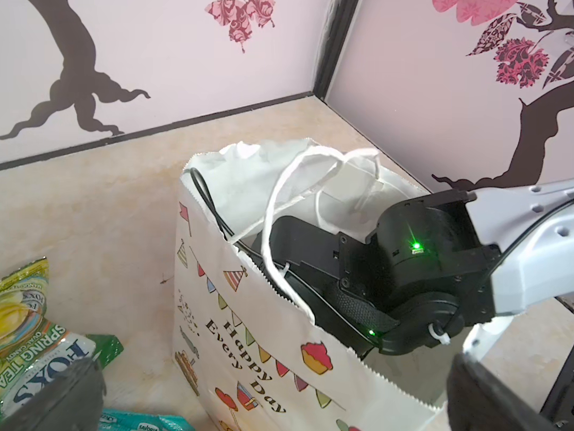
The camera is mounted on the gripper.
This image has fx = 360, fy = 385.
If I want to set a napkin beside the teal packet at [142, 428] on the side facing the green packet at [3, 340], which side of the teal packet at [142, 428] is that in the image, left or right?
=> left
As the wrist camera sees it, which direction, right or left, brings the gripper toward contact with the green packet at [3, 340]?
=> left
Swiping the teal packet at [142, 428] away from the gripper: right or left, from the camera's view?
=> left
